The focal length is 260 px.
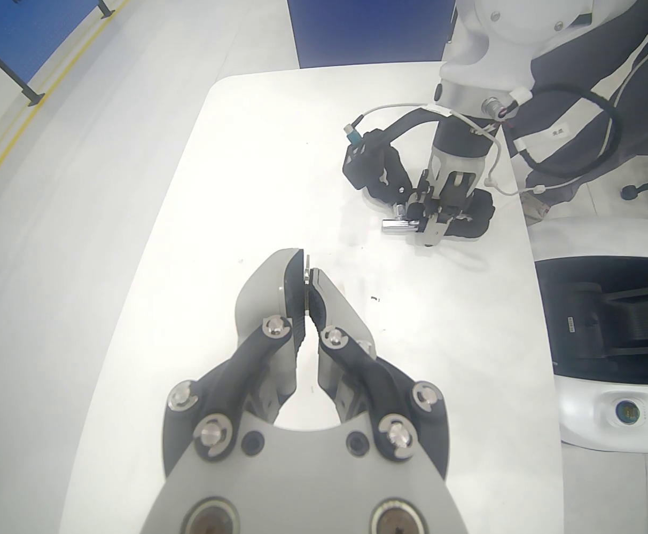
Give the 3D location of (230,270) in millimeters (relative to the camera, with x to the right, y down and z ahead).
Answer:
(-145, 6, 389)

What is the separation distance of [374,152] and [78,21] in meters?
4.058

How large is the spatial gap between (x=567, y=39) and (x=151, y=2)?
4171 mm

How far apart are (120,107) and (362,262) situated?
7.789 ft

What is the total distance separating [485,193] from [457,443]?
31.9cm

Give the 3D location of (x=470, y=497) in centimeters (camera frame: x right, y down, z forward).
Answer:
(15.7, 24.5, 25.9)

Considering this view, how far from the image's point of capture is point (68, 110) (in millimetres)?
1827

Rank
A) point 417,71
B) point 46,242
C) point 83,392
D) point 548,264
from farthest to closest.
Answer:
point 46,242 > point 83,392 > point 548,264 > point 417,71

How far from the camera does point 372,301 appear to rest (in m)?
0.352

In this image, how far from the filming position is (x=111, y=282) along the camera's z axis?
117.5 cm

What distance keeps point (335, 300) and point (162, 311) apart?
0.367m

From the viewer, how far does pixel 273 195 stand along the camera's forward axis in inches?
17.21

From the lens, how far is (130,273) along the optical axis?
1.182 m

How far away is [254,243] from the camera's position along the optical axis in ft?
1.325

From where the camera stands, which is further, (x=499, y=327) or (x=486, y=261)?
(x=486, y=261)

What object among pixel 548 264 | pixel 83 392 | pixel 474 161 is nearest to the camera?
pixel 474 161

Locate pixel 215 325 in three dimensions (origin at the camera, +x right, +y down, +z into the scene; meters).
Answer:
(-0.156, 0.084, 0.358)

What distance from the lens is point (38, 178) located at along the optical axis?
1.545 metres

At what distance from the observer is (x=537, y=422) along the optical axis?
0.280m

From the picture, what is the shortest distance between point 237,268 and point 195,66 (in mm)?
2229

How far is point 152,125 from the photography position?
5.223ft

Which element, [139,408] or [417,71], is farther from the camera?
[417,71]

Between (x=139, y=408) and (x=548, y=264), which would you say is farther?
(x=548, y=264)
